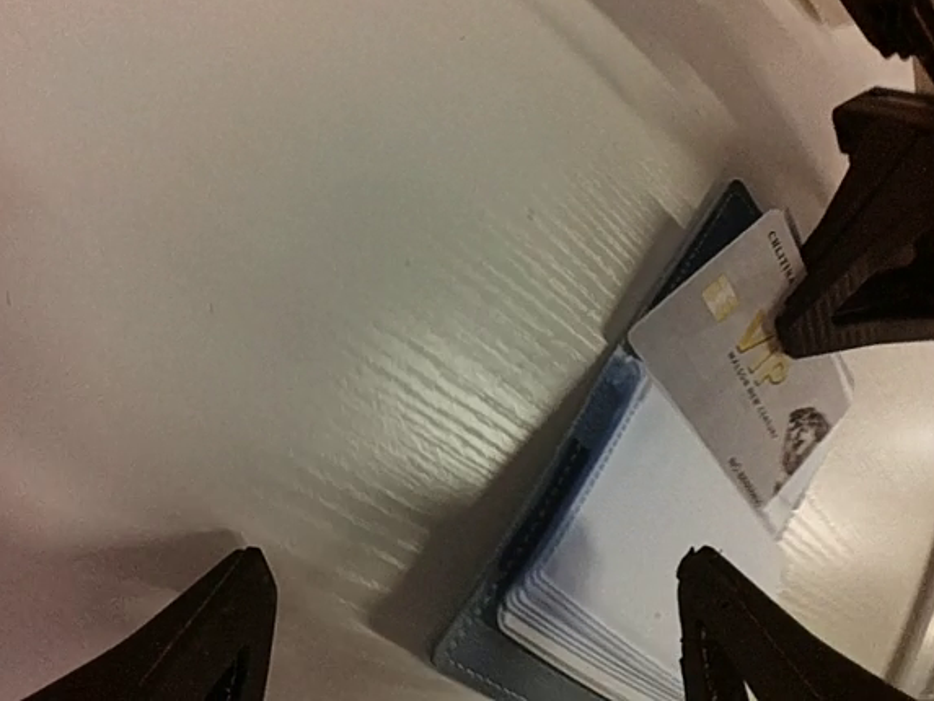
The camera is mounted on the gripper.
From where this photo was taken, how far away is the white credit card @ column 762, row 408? 14.6 cm
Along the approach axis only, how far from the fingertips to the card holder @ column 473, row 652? 0.6 cm
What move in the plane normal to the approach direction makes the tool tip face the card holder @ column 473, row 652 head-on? 0.0 cm to the right / 3.6 cm down
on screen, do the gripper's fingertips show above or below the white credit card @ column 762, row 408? below
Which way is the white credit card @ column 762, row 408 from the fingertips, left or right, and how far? 8.4 cm to the right
